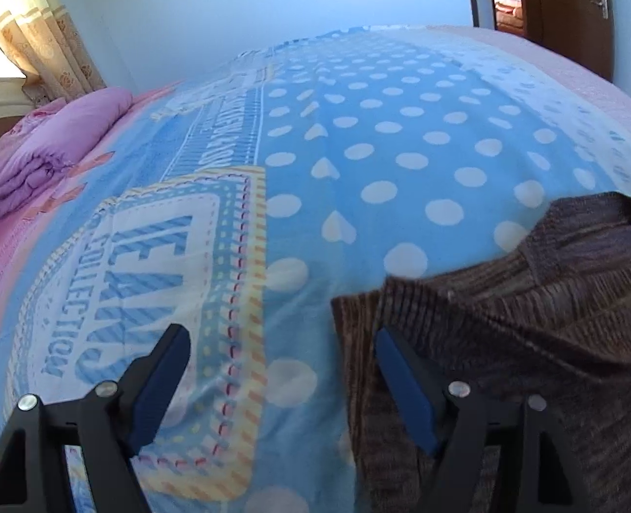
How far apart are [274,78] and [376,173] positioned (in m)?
0.412

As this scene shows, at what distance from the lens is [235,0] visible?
126.6 centimetres

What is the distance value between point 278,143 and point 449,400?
12.20 inches

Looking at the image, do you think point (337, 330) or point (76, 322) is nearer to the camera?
point (337, 330)

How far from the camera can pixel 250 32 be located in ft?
4.712

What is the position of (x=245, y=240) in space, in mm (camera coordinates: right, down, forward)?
(-54, -13, 226)

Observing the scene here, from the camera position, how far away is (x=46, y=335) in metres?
0.195

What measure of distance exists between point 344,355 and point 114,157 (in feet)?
1.789

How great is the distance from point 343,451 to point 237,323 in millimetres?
100

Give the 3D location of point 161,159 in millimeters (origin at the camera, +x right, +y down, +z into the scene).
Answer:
(-216, -139, 369)

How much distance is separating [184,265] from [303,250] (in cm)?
9.7

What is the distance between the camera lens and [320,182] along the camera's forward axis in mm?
259

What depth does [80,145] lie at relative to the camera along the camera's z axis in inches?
20.88

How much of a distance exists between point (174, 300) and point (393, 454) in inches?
6.90

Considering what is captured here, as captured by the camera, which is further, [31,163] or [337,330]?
[31,163]

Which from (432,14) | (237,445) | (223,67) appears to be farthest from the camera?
(432,14)

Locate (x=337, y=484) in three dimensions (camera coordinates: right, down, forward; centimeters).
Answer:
(1.4, 10.7, 11.1)

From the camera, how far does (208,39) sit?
142.0 cm

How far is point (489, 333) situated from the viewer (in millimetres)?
135

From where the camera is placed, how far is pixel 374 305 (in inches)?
6.05

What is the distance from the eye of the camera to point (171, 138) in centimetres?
41.8

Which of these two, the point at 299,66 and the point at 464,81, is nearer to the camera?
the point at 464,81

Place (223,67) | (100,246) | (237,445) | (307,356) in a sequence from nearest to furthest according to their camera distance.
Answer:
(237,445) → (307,356) → (100,246) → (223,67)
